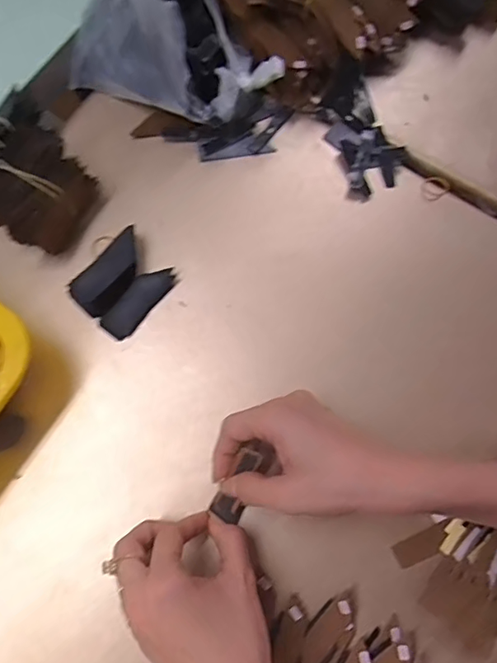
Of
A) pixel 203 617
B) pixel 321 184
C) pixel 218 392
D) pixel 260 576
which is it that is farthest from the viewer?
pixel 321 184

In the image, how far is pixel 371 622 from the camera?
1.175ft

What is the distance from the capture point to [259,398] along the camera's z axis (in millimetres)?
406

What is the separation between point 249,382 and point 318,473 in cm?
11.7

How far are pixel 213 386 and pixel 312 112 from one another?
10.05 inches

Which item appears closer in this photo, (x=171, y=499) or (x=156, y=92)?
(x=171, y=499)

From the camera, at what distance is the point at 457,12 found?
0.455 m

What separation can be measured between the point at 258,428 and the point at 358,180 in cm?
23.0

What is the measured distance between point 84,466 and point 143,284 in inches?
5.82

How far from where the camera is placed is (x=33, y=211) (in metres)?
0.387

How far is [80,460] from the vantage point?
0.389m

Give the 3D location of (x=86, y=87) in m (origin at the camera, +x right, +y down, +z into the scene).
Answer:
(-0.149, -0.225, 0.480)

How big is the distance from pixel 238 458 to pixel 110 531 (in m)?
0.113

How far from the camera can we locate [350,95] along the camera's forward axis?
449 millimetres

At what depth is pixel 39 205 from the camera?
38.7cm

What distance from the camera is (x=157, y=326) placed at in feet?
1.366

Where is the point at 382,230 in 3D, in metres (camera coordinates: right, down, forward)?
(0.109, -0.083, 0.432)

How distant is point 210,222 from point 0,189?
0.538 ft

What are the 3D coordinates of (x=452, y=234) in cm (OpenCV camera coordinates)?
(16.3, -7.7, 42.1)

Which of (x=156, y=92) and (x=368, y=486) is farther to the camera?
(x=156, y=92)

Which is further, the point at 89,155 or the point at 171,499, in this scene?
the point at 89,155

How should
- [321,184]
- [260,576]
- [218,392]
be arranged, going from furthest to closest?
[321,184]
[218,392]
[260,576]

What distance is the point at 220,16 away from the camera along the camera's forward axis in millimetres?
417
